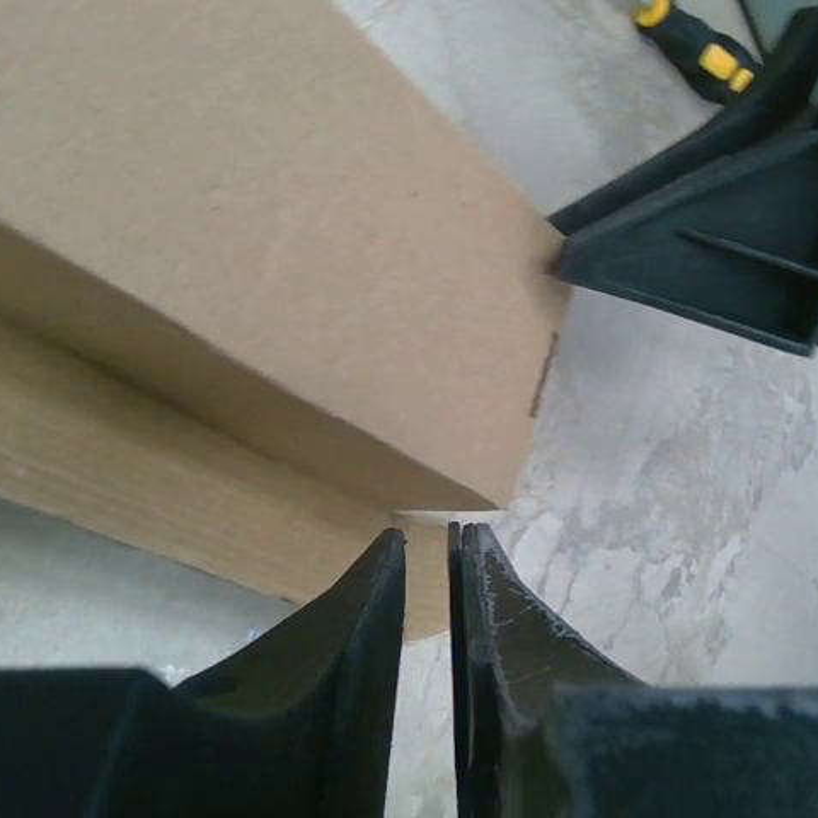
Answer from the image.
**After a left-right mirror of this image, would the part of the plain brown corrugated cardboard box at 166,183 sit in the left or right half?**
right

**If this photo were printed mirror-reversed across a two-page spread, which page would the plain brown corrugated cardboard box at 166,183 be on, left or right?**
right

**Which side should I shove the screwdriver at 713,60 from, right or left, so it slides out of the frame across the more distant side edge?**
right

**Someone directly in front of the camera, looking back at it, wants to face the screwdriver at 713,60. Should they turn right or left?**
left

